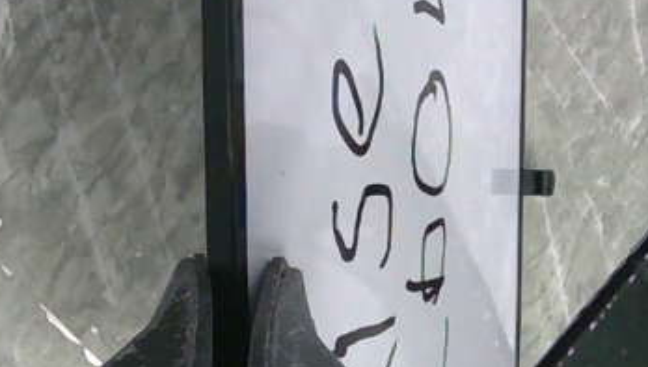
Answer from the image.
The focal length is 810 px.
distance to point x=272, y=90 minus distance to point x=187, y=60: -7.7 inches.
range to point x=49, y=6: 12.3 inches.
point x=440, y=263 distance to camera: 9.8 inches.
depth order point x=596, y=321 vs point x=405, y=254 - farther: Point x=596, y=321.
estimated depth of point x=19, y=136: 12.3 inches.
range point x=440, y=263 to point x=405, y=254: 1.3 inches.
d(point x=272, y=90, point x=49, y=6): 7.9 inches.
